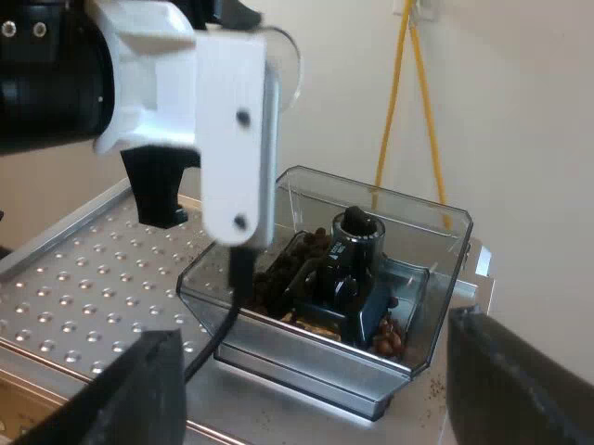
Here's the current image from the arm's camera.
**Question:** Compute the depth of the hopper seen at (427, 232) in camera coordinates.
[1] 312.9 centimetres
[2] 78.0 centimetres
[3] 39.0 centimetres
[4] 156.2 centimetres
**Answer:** [3] 39.0 centimetres

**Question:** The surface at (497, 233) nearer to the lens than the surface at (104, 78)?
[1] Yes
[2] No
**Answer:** [2] No

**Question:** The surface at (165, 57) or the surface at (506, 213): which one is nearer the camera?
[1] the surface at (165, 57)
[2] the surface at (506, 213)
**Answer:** [1] the surface at (165, 57)

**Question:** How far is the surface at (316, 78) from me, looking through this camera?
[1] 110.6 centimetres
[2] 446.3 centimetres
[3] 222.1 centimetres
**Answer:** [1] 110.6 centimetres

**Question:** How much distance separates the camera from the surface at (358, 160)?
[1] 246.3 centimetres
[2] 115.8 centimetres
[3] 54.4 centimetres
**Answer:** [2] 115.8 centimetres

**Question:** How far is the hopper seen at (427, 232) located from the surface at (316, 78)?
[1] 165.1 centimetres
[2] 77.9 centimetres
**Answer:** [2] 77.9 centimetres

